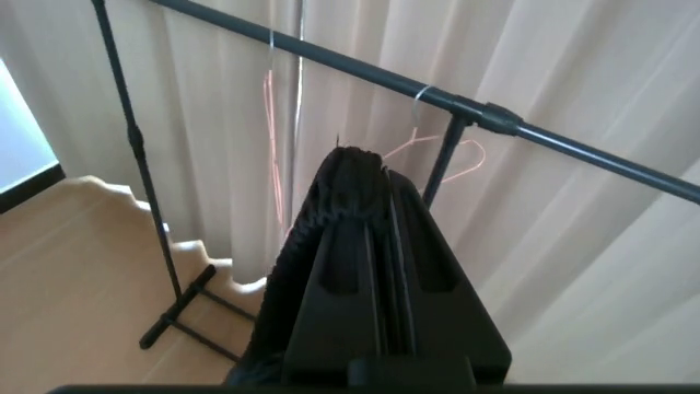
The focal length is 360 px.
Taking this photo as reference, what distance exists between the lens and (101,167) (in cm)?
172.2

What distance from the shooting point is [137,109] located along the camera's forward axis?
4.027ft

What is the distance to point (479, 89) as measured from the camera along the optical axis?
686mm

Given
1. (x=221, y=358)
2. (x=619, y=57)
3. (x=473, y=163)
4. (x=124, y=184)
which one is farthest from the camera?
(x=124, y=184)

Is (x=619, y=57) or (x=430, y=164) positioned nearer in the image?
(x=619, y=57)

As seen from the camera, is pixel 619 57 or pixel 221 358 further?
pixel 221 358

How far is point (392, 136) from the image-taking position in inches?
34.50

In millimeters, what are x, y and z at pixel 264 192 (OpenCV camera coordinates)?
(-292, -26, 1241)

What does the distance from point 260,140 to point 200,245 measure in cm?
84.7

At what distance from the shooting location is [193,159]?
1.25 metres

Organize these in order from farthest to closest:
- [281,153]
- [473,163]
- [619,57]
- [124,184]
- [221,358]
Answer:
[124,184]
[221,358]
[281,153]
[473,163]
[619,57]

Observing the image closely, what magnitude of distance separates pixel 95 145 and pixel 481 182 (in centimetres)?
164.9

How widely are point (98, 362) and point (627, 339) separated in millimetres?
1696

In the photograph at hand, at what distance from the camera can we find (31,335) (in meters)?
1.31

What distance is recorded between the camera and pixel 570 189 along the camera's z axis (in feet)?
2.47

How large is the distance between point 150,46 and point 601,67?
111.8cm

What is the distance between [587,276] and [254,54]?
38.98 inches

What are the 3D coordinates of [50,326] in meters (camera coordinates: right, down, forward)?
(-1.137, 0.487, 1.346)

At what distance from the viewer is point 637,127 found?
0.63m

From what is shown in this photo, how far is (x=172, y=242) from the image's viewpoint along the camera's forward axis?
168.3cm

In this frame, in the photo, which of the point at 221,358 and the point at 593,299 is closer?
the point at 593,299

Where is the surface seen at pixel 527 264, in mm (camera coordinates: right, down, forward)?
(474, 171, 930)

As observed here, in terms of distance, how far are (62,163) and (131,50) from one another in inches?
43.90
